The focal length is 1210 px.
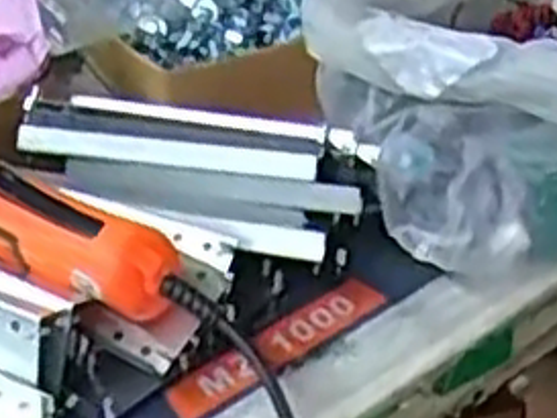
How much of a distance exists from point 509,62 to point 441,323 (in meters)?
0.14

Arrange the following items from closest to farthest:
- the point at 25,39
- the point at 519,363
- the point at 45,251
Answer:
1. the point at 45,251
2. the point at 519,363
3. the point at 25,39

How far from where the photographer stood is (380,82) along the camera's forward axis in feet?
2.23

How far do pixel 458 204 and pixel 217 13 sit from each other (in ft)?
0.88

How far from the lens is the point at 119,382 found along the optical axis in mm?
586

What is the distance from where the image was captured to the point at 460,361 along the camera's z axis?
596mm

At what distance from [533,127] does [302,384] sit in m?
0.19

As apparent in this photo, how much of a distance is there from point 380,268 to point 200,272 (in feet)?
0.36

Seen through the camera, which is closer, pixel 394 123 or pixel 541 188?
pixel 541 188

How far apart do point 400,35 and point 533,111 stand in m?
0.09

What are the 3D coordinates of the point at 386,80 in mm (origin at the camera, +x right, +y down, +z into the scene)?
(60, -72, 673)

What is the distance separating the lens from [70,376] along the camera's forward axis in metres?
0.56

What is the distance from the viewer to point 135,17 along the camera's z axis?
81.6cm

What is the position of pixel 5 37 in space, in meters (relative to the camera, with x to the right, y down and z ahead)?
(-0.166, -0.104, 0.735)

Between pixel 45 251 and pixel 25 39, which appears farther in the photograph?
pixel 25 39

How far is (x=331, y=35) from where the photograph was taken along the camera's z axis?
68.3 centimetres

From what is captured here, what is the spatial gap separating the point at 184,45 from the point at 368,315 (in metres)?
0.26

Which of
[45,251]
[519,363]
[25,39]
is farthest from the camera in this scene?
[25,39]

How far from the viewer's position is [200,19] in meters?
0.82

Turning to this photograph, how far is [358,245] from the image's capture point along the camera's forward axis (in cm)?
65.1

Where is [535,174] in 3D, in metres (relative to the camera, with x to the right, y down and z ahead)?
(0.133, -0.018, 0.625)

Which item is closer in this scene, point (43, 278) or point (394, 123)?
point (43, 278)

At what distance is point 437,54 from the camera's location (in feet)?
2.12
